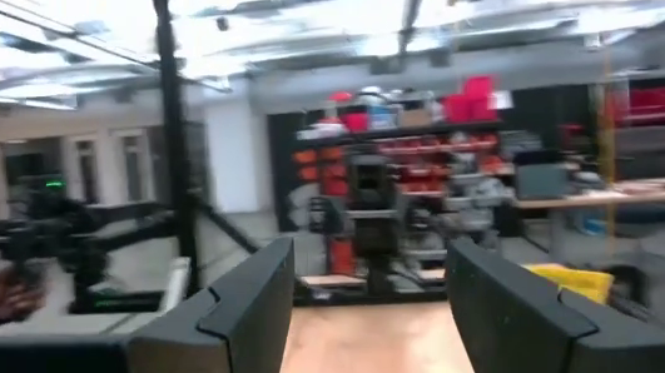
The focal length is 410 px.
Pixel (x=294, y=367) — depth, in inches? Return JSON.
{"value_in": 21.3}
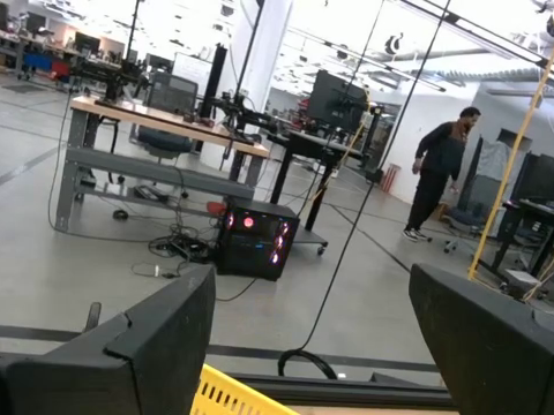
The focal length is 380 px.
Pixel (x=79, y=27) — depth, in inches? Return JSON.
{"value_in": 185.1}
